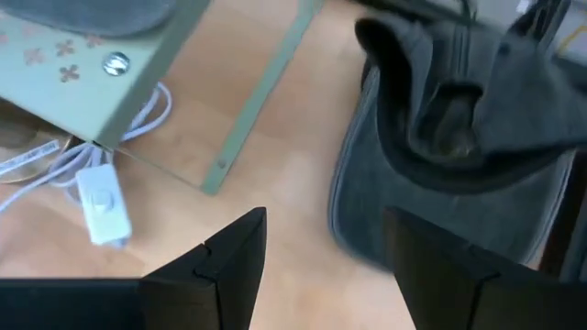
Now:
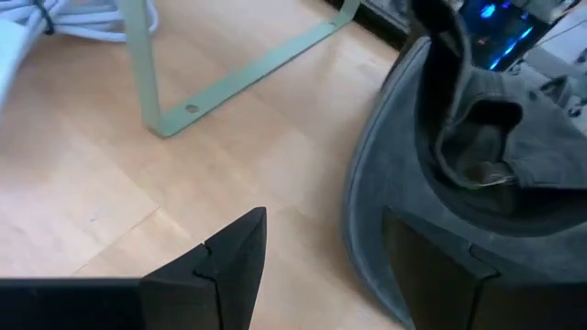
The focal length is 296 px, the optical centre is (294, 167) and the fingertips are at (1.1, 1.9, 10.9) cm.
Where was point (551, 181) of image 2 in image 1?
[510, 144]
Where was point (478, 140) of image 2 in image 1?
[448, 113]
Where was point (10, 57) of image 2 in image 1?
[117, 191]
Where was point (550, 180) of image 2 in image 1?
[509, 142]
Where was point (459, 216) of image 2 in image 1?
[430, 190]
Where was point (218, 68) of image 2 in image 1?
[227, 117]
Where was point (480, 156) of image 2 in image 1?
[452, 125]
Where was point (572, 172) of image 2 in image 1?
[531, 130]
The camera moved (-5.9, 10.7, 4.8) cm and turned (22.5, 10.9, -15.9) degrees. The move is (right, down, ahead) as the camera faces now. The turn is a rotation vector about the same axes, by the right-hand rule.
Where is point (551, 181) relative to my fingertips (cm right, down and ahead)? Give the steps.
Same point in image 1: (510, 144)
Lens distortion: small
With the camera's turn undone = (510, 144) rotated by (-22.5, -10.9, 15.9) degrees = (429, 311)
Shift in y = 311 - 181 = 130 px
Pixels from centre = 311 - 167 = 144 px
Depth = (focal length * move down - pixels from centre * move ahead) / shift = (296 * 10.7 - 144 * 4.8) / 130 = (3167.2 - 691.2) / 130 = 2476 / 130 = 19.0 cm
Right of the camera ~ 16.7 cm
Down from the camera ~ 1.0 cm
From the fingertips = (right, down, depth) - fingertips = (16.7, 1.0, 19.0) - (1.1, 1.9, 10.9) = (15.6, -0.9, 8.1) cm
Would the fingertips close on that exact spot? no
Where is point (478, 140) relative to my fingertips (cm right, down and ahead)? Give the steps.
Same point in image 1: (448, 113)
Lens distortion: small
With the camera's turn undone = (448, 113) rotated by (-22.5, -10.9, 15.9) degrees = (378, 264)
Shift in y = 264 - 140 = 124 px
Pixels from centre = 264 - 167 = 97 px
Depth = (focal length * move down - pixels from centre * move ahead) / shift = (296 * 10.7 - 97 * 4.8) / 124 = (3167.2 - 465.6) / 124 = 2701.6 / 124 = 21.8 cm
Right of the camera = (x - centre x) * depth / focal length = (478 - 294) * 21.8 / 296 = 13.6 cm
Down from the camera = (y - centre y) * depth / focal length = (140 - 167) * 21.8 / 296 = -2.0 cm
From the fingertips = (right, down, depth) - fingertips = (13.6, -2.0, 21.8) - (1.1, 1.9, 10.9) = (12.5, -3.9, 10.9) cm
Would the fingertips close on that exact spot? no
